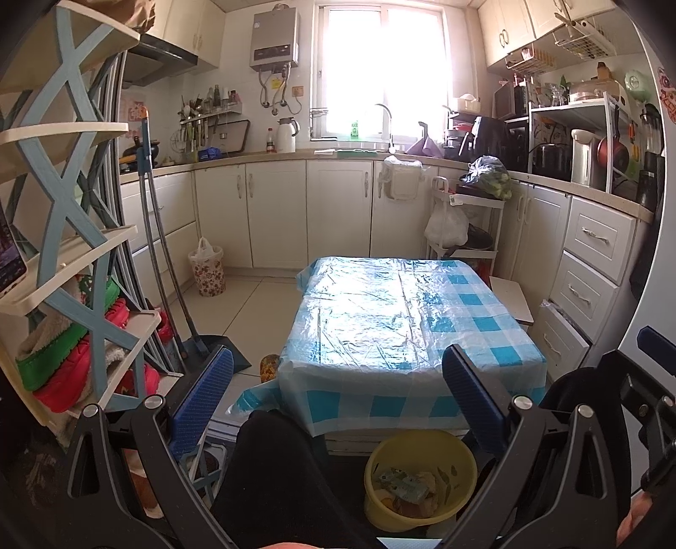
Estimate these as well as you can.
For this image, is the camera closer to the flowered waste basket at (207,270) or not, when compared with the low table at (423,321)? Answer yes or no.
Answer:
No.
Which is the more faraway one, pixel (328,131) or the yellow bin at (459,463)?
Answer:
Pixel (328,131).
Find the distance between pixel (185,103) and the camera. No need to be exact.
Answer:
Approx. 5 feet.
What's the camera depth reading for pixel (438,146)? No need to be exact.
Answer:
Approx. 6 feet.
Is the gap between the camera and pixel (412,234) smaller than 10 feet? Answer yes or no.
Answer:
Yes.
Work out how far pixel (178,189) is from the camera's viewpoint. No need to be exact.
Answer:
Approx. 4 feet.
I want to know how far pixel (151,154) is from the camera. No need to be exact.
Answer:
Approx. 4 feet.
